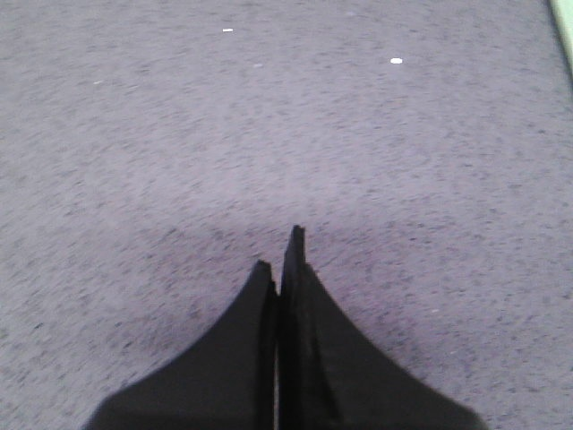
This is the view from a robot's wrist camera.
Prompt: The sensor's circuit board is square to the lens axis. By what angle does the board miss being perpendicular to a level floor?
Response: 72°.

